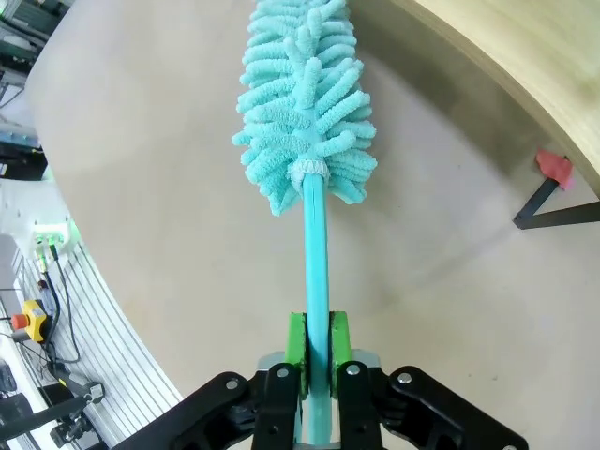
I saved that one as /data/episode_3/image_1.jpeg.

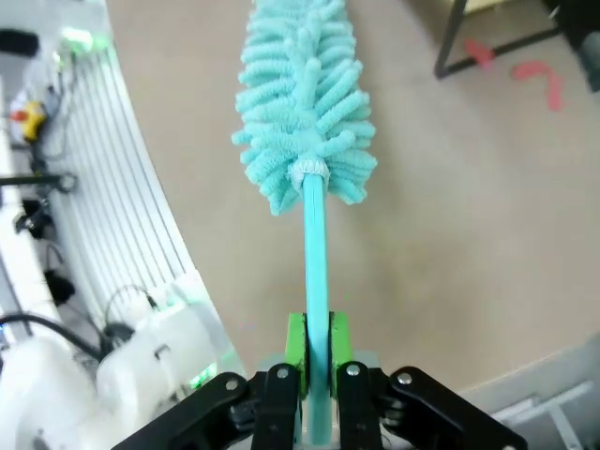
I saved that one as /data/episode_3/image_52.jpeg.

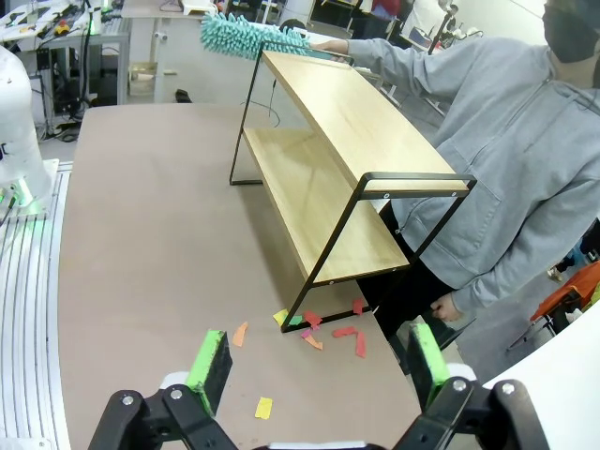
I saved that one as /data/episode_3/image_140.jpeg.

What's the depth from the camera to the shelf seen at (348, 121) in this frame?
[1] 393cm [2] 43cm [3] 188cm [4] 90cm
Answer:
2
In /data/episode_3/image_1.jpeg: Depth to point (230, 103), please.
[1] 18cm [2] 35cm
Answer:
2
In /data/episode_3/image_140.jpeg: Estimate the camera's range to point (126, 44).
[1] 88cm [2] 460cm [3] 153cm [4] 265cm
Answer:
3
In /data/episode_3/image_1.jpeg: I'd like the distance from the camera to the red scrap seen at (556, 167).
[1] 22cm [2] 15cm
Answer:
1
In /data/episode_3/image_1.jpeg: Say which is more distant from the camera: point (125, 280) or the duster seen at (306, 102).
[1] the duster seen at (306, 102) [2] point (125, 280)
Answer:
2
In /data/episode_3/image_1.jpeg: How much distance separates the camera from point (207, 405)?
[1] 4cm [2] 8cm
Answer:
2
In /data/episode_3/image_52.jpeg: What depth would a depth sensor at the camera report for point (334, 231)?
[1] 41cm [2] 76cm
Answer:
1
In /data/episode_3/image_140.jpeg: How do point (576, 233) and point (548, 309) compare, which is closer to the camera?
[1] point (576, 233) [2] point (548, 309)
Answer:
1
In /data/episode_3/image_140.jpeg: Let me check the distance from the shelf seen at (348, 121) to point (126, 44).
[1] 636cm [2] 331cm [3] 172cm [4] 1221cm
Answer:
3
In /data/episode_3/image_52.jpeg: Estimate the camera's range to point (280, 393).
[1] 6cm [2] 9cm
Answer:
2
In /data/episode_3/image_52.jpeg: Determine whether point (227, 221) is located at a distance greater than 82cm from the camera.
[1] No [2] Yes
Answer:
1
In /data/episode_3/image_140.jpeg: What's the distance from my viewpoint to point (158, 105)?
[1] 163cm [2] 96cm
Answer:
2
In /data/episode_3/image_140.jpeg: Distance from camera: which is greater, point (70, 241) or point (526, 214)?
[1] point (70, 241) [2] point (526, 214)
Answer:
1
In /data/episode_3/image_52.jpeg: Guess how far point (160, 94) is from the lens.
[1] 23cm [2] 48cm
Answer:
2
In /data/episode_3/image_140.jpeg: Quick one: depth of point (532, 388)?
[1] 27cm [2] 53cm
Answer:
2
